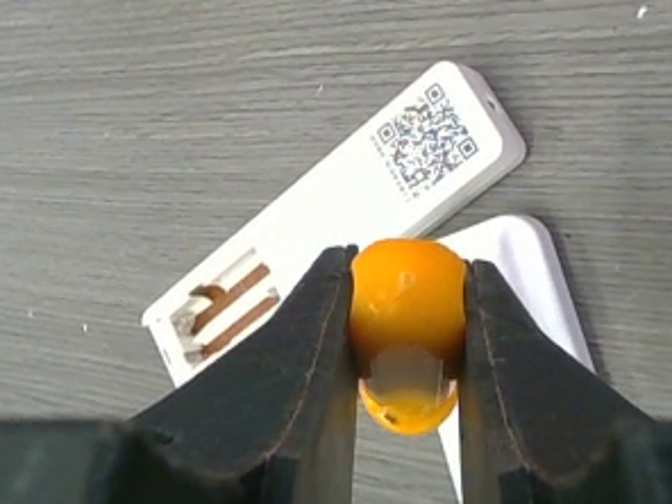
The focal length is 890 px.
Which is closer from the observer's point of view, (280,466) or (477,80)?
(280,466)

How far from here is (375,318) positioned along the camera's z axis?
12.3 centimetres

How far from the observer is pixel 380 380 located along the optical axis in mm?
129

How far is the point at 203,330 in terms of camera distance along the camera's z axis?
31.6 cm

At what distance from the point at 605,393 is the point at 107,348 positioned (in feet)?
0.998

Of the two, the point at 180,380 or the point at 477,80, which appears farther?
the point at 180,380

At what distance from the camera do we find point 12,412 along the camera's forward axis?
40.0 centimetres

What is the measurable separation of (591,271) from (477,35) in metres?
0.081

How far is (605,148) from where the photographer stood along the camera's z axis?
0.247 metres

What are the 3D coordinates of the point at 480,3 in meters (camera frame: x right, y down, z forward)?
(0.045, -0.077, 0.269)

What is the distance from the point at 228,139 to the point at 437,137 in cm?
10.0

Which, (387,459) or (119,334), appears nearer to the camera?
(387,459)

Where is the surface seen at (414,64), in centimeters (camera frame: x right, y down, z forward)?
(2.5, -6.1, 28.3)

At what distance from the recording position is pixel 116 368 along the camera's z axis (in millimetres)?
363

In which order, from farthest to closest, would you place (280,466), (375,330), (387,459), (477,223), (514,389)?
(387,459) > (477,223) > (375,330) > (514,389) > (280,466)

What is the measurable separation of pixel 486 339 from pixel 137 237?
0.271 m

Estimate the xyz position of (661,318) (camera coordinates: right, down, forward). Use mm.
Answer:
(90, 19, 240)

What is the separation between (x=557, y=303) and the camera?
24.1 centimetres

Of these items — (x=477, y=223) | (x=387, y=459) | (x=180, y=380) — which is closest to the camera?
(x=477, y=223)

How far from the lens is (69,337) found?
0.379 meters

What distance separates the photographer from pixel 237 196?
0.327 metres

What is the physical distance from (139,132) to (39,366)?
0.362 feet

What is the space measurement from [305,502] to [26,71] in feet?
1.185
